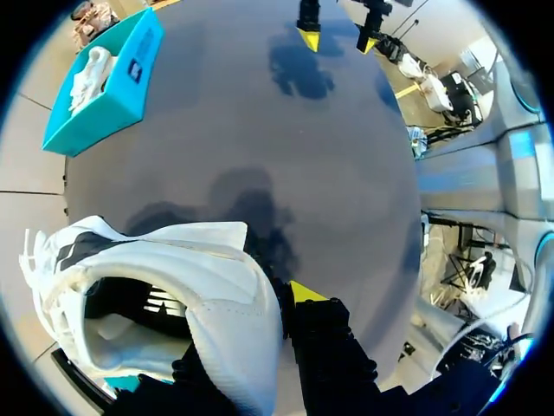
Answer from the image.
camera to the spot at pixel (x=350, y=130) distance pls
Its depth is about 340 millimetres.
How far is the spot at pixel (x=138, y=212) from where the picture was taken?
It's 294 millimetres away.
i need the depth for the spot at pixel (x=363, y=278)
354 millimetres or so.
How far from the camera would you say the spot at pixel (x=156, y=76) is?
It's 282 millimetres away.
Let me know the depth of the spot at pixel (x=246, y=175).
It's 318 millimetres away.
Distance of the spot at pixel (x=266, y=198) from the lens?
Roughly 324 millimetres.
